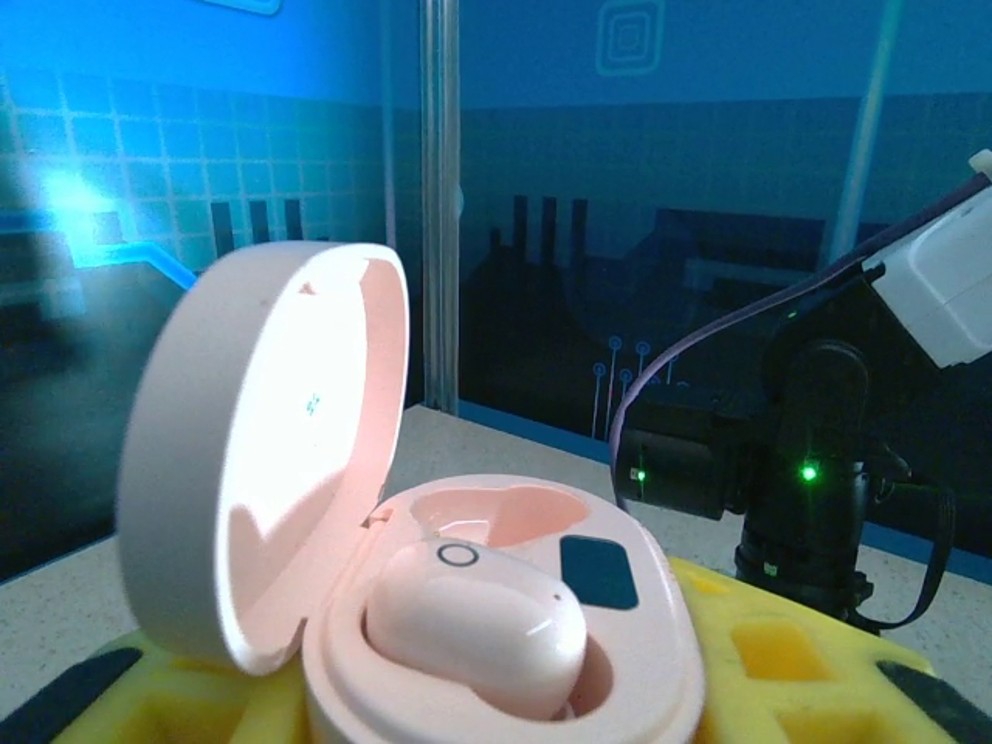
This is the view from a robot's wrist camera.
the pale pink earbud tip-to-tip length (centimeters): 2
